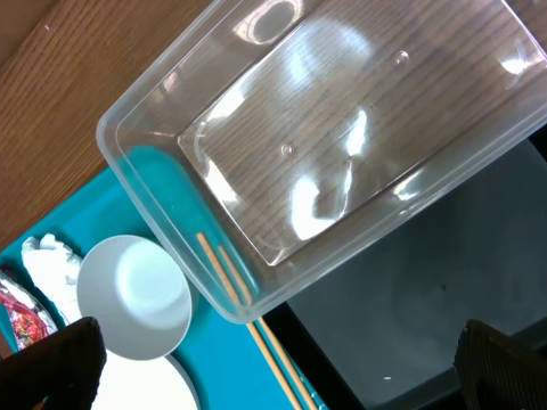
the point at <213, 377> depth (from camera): 15 inches
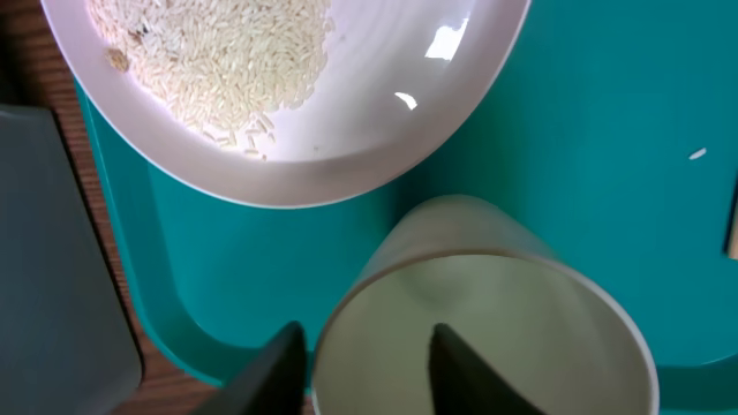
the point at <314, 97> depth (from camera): 6 inches
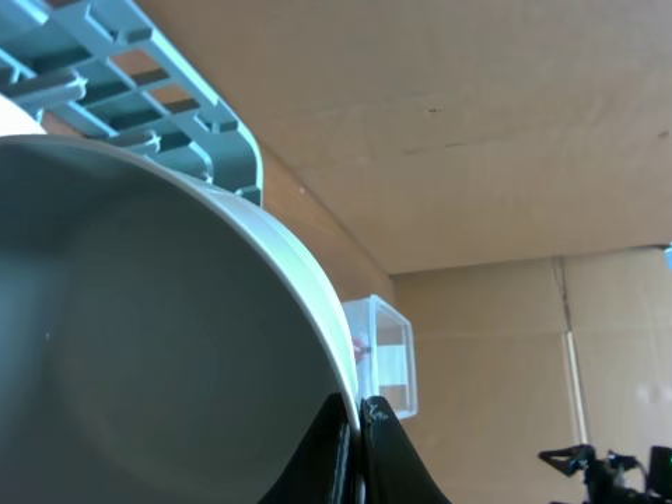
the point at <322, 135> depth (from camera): 24 inches
